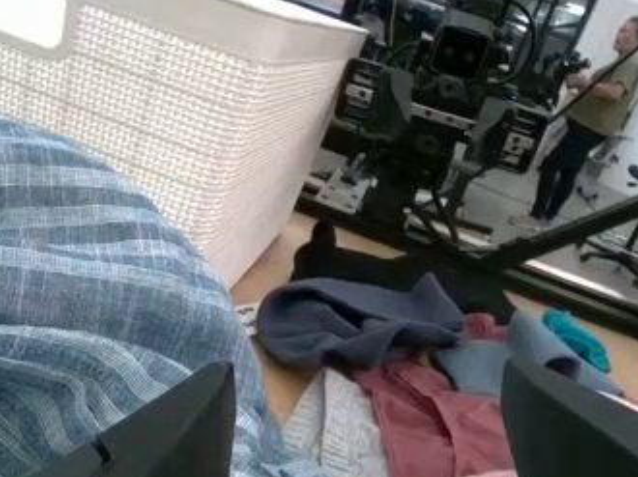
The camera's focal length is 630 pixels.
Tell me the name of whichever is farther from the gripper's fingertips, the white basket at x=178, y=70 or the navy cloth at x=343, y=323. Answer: The navy cloth
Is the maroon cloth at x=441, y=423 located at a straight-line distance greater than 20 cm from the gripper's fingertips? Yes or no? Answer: Yes
